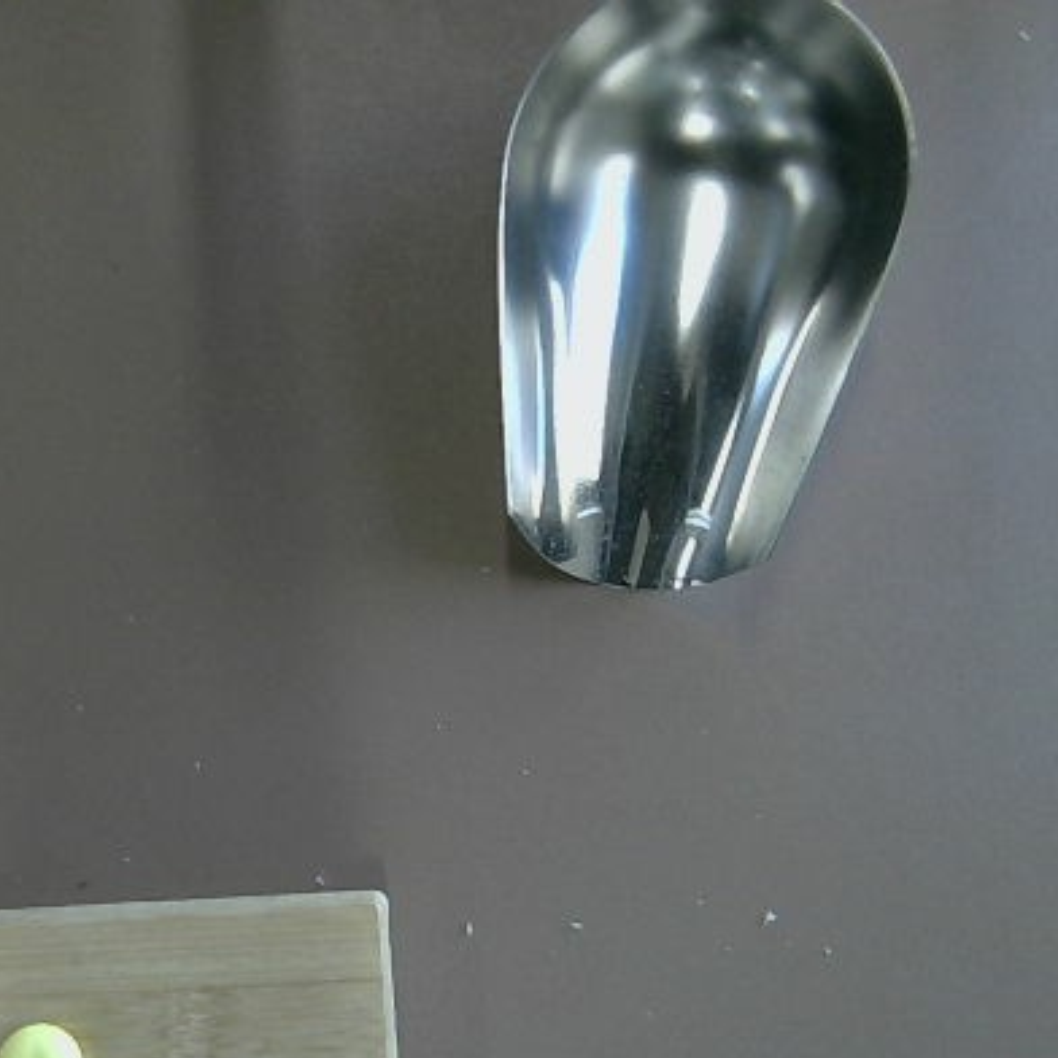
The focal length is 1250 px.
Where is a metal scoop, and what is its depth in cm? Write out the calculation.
Location: (708, 149)
Endpoints: (500, 294), (875, 294)
Size in pixels = 875 - 500 = 375 px
Physical size: about 9.1 cm
Distance = focal length * physical size / size in pixels = 1250 * 9.1 / 375 = 30.3 cm
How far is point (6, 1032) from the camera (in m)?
0.33
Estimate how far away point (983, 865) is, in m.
0.33
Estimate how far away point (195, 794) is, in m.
0.34
